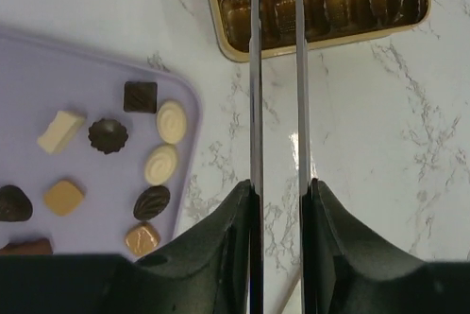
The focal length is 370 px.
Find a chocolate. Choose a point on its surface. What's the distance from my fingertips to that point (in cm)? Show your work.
Where the fingertips would meet: at (281, 189), depth: about 14.9 cm
Chocolate: at (8, 204), depth: about 30.2 cm
Ahead = object depth - fingertip depth = 30.2 - 14.9 = 15.3 cm
Right of the fingertips: about -22.6 cm
Down from the fingertips: about 3.3 cm
Total distance = sqrt(ahead^2 + right^2 + down^2) = sqrt(15.3^2 + (-22.6)^2 + 3.3^2) = 27.5 cm
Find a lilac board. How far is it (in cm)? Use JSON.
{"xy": [31, 78], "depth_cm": 30.4}
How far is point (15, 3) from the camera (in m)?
0.298
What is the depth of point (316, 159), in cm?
37.1
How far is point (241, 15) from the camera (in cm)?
32.5
